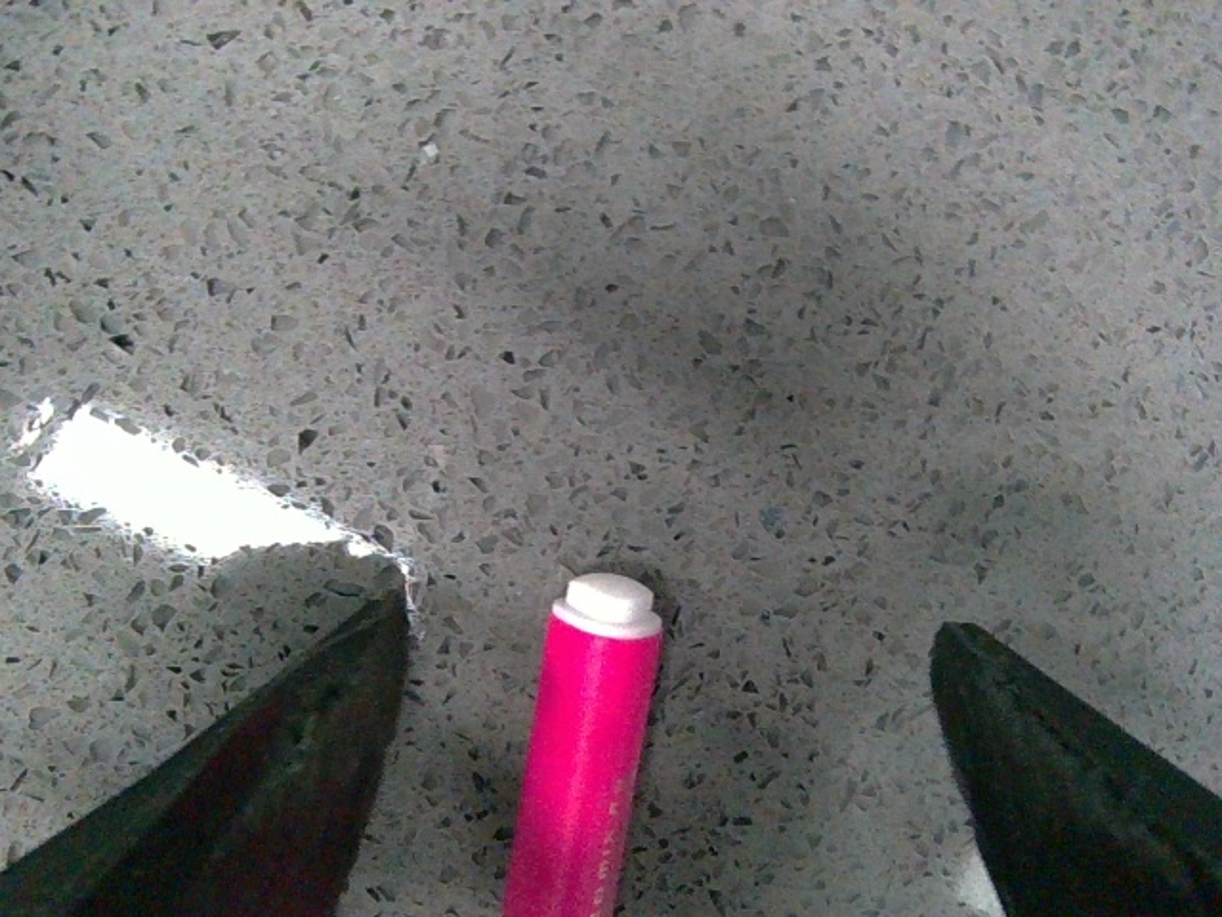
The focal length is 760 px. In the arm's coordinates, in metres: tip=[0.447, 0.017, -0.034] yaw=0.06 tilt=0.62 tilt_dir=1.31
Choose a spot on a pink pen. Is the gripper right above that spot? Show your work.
Pink pen: pixel (587, 755)
Spot straight below the gripper: (671, 638)
Error right in the picture ≈ -0.011 m
Error up in the picture ≈ -0.014 m
Picture right, in the arm's axes = (cos(yaw), sin(yaw)) = (cos(0.06), sin(0.06)) = (0.998, 0.060)
Picture up, in the arm's axes = (-sin(yaw), cos(yaw)) = (-0.060, 0.998)
Move = error right * picture right + error up * picture up = -0.011 * (0.998, 0.060) + (-0.014) * (-0.060, 0.998) = (-0.010, -0.015) m
New position = tip + move = (0.447, 0.017) + (-0.010, -0.015) = (0.437, 0.002) m
Length of the move = sqrt((-0.010)^2 + (-0.015)^2) = 0.018 m
Lined up (within 0.02 m)? 0.018 < 0.02, so yes
